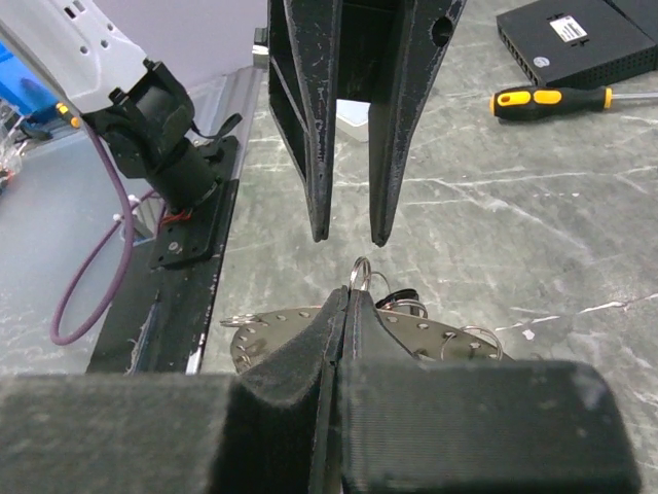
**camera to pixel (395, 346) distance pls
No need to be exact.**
9 centimeters

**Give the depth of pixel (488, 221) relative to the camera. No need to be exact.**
35 centimeters

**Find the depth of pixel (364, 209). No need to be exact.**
42 centimeters

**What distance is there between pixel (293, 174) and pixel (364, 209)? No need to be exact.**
11 centimeters

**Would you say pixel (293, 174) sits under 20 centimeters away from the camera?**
no

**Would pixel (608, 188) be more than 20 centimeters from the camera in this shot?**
yes

